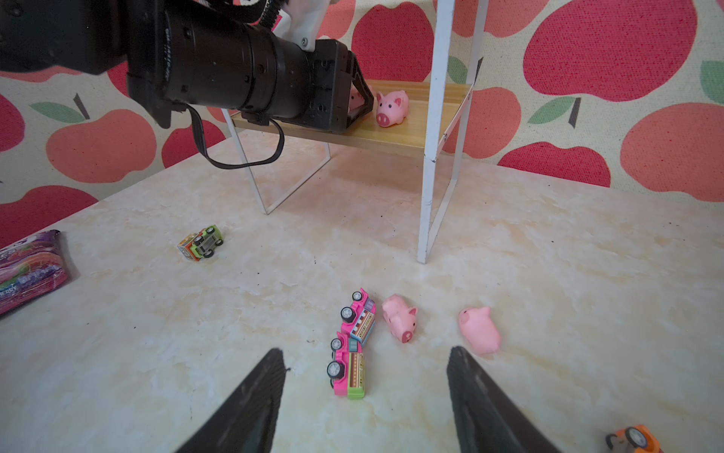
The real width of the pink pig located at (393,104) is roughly 0.035 meters.
